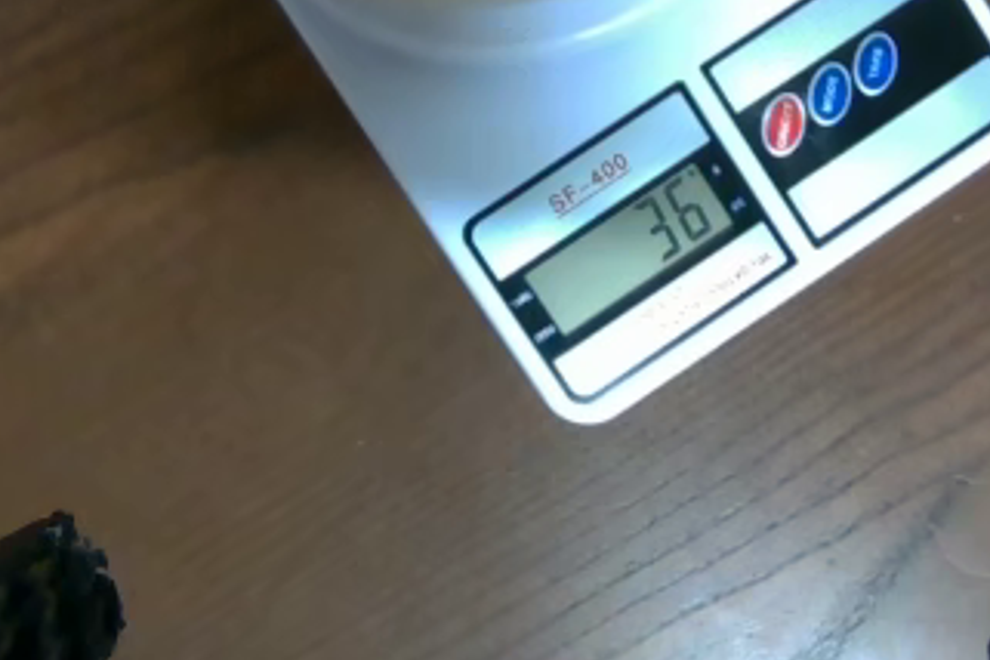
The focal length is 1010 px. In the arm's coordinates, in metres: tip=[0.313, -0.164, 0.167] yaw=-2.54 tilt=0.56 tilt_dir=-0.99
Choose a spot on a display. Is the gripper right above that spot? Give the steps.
Display: at (673, 220)
Going straight down, the gripper lands at: (551, 434)
Gap right in the image ≈ 0.031 m
Gap up in the image ≈ 0.055 m
Image right, in the arm's axes = (cos(yaw), sin(yaw)) = (cos(-2.54), sin(-2.54)) = (-0.824, -0.566)
Image up, in the arm's axes = (-sin(yaw), cos(yaw)) = (0.566, -0.824)
Move = gap right × image right + gap up × image up = 0.031 × (-0.824, -0.566) + 0.055 × (0.566, -0.824) = (0.006, -0.063) m
Target = tip + move = (0.313, -0.164) + (0.006, -0.063) = (0.319, -0.227) m
Distance to move = √(0.006² + (-0.063)²) = 0.063 m
Lined up (within 0.02 m)? 0.063 ≥ 0.02, so no
